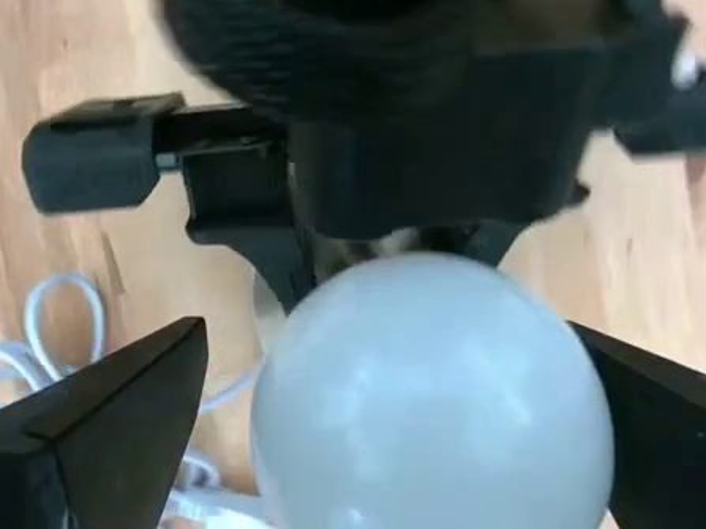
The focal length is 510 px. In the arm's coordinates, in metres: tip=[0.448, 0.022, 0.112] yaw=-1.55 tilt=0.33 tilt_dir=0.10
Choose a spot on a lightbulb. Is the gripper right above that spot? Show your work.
Lightbulb: at (431, 425)
Spot straight below the gripper: (381, 335)
Offset right in the image ≈ 0.004 m
Offset up in the image ≈ -0.006 m
Image right, in the arm's axes = (cos(yaw), sin(yaw)) = (cos(-1.55), sin(-1.55)) = (0.021, -1.000)
Image up, in the arm's axes = (-sin(yaw), cos(yaw)) = (1.000, 0.021)
Move = offset right * image right + offset up * image up = 0.004 * (0.021, -1.000) + (-0.006) * (1.000, 0.021) = (-0.006, -0.004) m
Goal = tip + move = (0.448, 0.022) + (-0.006, -0.004) = (0.442, 0.018) m
Distance to move = sqrt((-0.006)^2 + (-0.004)^2) = 0.007 m
Lined up (within 0.02 m)? 0.007 < 0.02, so yes
